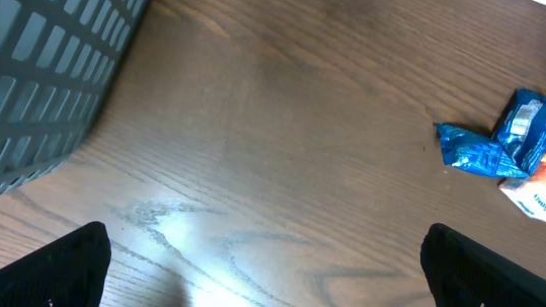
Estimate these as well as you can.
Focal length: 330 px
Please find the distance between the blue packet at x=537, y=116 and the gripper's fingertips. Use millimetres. 403 mm
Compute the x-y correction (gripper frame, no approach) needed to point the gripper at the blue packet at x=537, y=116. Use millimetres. right: 301 mm, down: 76 mm
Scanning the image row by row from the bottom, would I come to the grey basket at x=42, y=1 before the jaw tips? no
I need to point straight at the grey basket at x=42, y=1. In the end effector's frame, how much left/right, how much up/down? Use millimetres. left: 119 mm, up: 55 mm
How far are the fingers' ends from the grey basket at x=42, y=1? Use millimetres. 175 mm
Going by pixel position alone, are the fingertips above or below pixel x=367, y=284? above
